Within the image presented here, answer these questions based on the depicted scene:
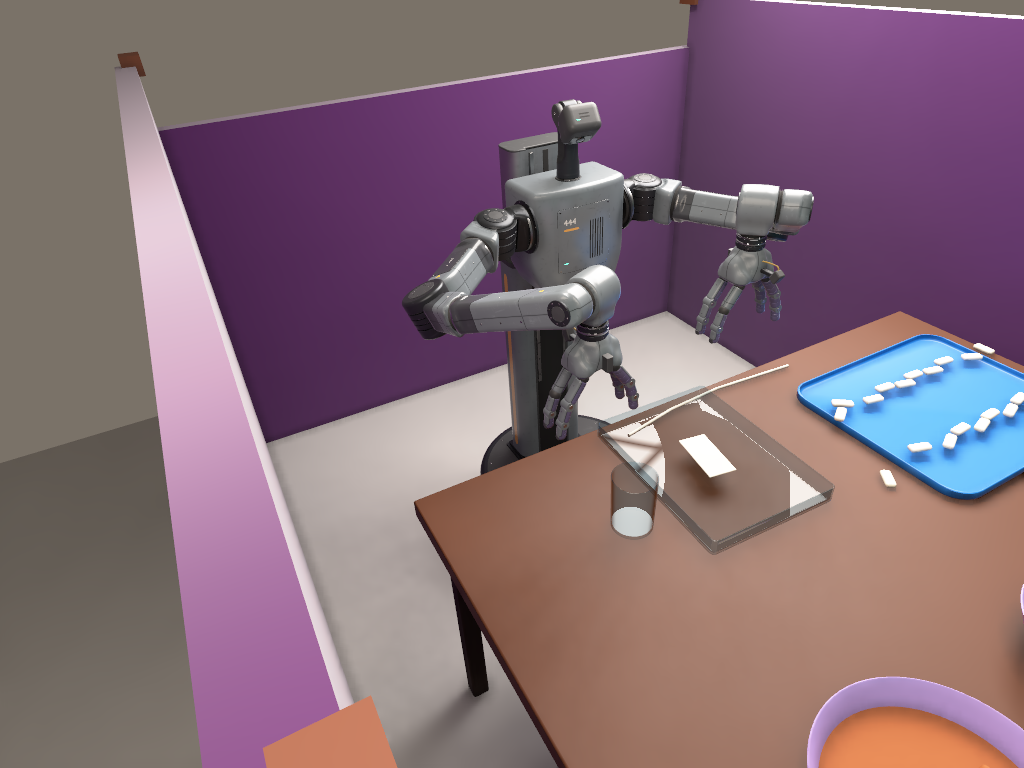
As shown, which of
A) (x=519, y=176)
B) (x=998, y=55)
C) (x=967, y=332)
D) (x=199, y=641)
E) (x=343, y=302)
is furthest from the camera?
(x=343, y=302)

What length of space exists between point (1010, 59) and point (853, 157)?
57.1cm

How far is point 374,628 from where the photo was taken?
214.6 cm

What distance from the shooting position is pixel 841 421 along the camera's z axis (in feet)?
5.50

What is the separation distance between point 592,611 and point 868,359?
1.20m

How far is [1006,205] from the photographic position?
203.7 centimetres

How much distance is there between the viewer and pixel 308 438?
2.98m

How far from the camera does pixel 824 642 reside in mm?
1206

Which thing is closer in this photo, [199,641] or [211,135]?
[199,641]

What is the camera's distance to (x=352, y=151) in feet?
8.30

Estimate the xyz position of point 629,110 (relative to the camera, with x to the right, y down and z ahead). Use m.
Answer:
(0.534, -1.243, 3.010)

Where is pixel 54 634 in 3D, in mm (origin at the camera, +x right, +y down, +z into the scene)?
(-1517, 831, 2196)

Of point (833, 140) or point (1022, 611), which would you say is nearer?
point (1022, 611)

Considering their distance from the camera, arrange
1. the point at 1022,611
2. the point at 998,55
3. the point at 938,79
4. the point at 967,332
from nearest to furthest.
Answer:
the point at 1022,611, the point at 998,55, the point at 938,79, the point at 967,332

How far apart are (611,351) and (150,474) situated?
2414 millimetres

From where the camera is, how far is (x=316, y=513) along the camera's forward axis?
2.59 m

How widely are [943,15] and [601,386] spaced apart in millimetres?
1855

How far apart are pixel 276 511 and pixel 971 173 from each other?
2.44 metres

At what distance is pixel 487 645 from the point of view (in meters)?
2.07

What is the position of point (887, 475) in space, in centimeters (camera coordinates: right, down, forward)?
(86.7, 21.1, 152.8)

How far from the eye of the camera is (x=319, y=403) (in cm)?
299.9

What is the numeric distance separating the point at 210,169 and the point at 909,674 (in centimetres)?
246.1
